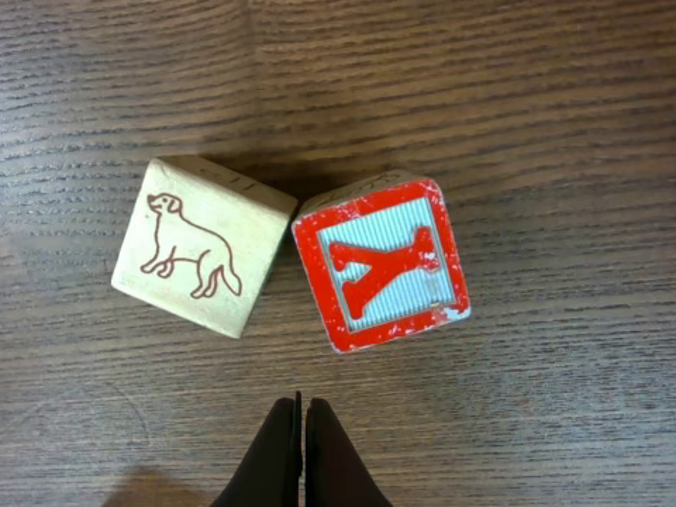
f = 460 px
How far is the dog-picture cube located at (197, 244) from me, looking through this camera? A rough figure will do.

4 inches.

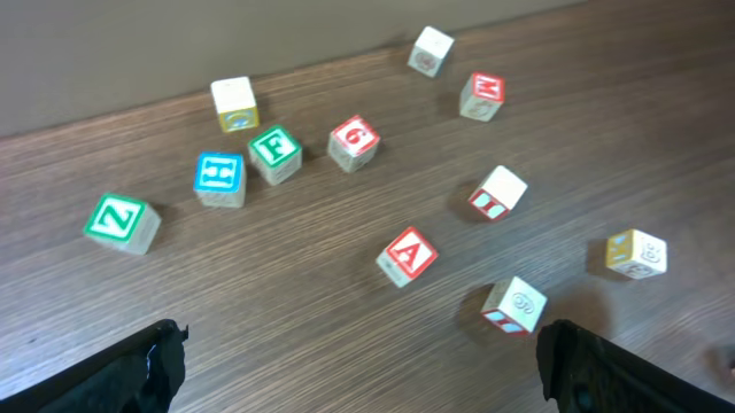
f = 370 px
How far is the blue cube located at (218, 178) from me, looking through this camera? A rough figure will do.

11 inches.

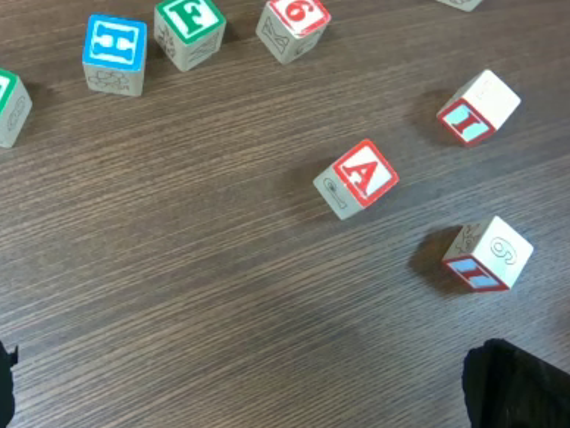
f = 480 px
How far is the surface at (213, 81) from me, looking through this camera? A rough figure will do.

11 inches.

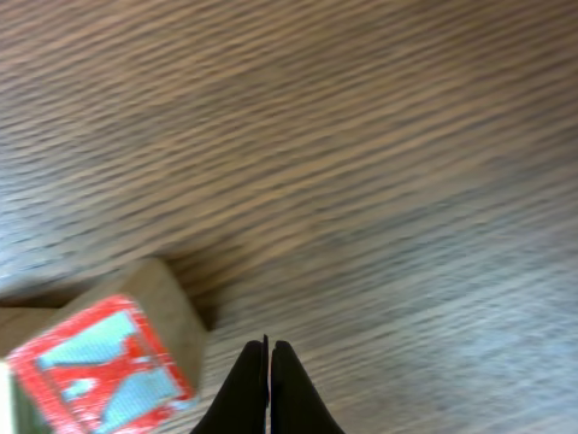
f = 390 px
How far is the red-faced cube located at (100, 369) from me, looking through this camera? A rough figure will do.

3 inches.

